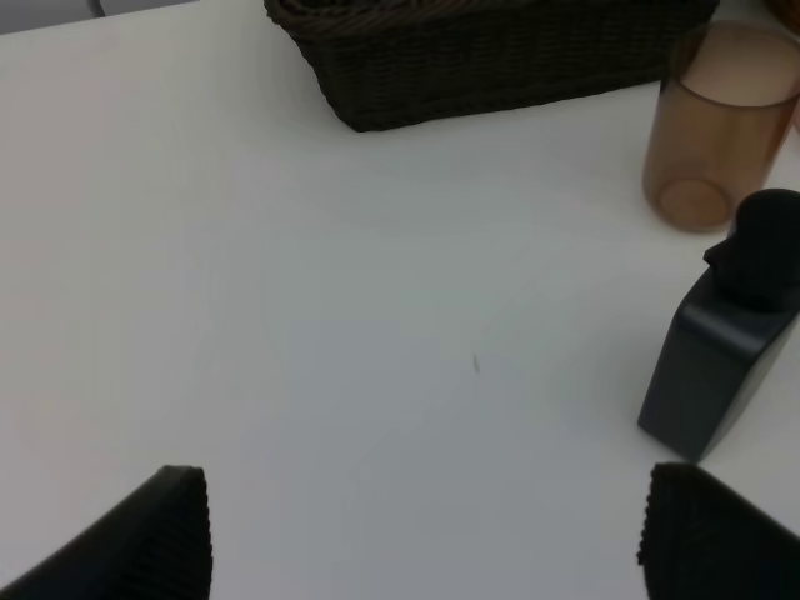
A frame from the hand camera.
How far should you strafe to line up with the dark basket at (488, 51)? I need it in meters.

Right: 0.047 m.

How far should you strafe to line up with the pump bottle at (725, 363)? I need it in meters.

Right: 0.116 m.

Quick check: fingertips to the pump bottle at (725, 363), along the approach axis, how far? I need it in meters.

0.150 m.

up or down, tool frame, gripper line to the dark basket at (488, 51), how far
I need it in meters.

Up: 0.036 m.

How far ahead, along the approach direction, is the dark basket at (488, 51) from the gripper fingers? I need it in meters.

0.374 m.

